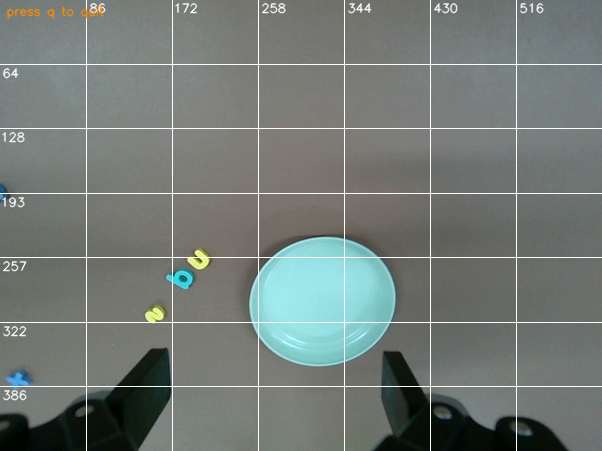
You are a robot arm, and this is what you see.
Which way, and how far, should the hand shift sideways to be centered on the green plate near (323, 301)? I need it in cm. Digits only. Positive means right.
+4.2

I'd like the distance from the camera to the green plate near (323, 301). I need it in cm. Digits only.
51.7

